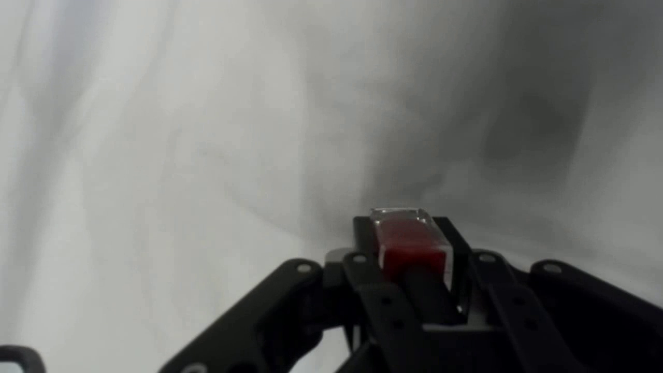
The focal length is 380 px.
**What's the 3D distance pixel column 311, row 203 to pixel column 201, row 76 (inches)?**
~3.7 inches

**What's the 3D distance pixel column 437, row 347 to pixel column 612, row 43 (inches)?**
~6.8 inches

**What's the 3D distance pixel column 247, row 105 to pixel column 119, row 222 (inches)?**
~5.0 inches

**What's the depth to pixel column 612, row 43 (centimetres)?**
~17.4 centimetres

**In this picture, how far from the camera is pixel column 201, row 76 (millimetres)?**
~214 millimetres

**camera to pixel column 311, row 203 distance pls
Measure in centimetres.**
~22.6 centimetres

